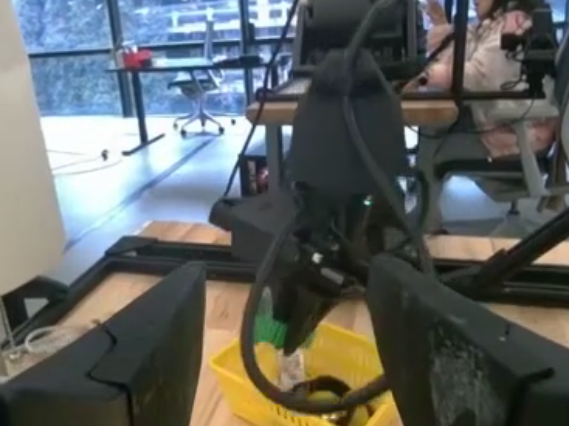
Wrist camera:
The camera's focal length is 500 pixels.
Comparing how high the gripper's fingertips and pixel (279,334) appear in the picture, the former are higher.
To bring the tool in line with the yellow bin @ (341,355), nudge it right.
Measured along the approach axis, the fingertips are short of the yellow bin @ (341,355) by 0.309 metres.
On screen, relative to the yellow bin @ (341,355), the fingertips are higher.
